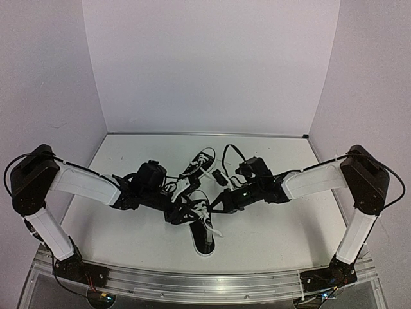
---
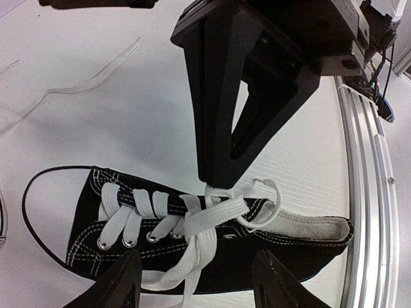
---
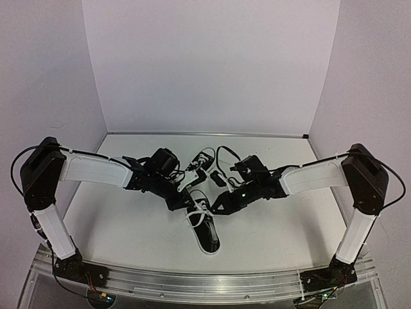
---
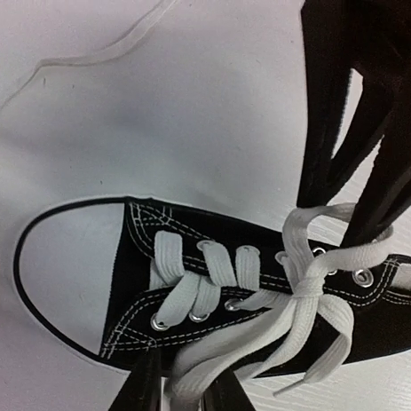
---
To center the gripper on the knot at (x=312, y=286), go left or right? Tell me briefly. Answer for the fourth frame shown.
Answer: The knot at (x=312, y=286) is positioned to the gripper's right.
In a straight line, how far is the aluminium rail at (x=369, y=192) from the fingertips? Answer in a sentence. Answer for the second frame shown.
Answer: The gap between the jaw tips and the aluminium rail at (x=369, y=192) is about 25.0 cm.
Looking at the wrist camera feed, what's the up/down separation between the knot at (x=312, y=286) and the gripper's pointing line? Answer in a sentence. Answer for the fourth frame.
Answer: In the wrist view, the vertical jog that puts the tool tip in line with the knot at (x=312, y=286) is 2.0 cm up.
